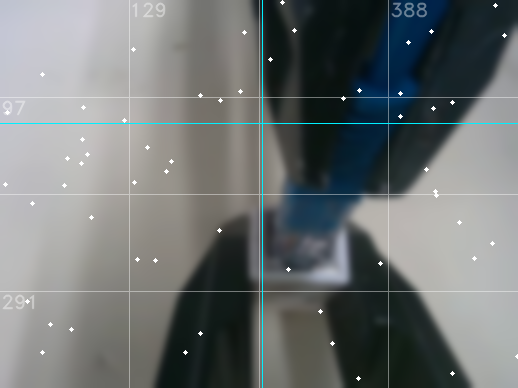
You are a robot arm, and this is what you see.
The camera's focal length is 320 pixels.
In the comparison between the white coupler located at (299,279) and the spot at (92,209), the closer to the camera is the white coupler located at (299,279).
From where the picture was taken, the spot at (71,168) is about eleven centimetres away.
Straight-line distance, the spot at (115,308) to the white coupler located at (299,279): six centimetres.
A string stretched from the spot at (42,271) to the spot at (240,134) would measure eight centimetres.
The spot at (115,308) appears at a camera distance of nine centimetres.
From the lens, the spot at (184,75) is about thirteen centimetres away.
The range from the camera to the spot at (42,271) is nine centimetres.
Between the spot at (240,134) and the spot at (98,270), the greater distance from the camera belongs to the spot at (240,134).
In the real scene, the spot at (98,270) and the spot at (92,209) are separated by two centimetres, point to point.
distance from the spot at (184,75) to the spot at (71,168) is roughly five centimetres
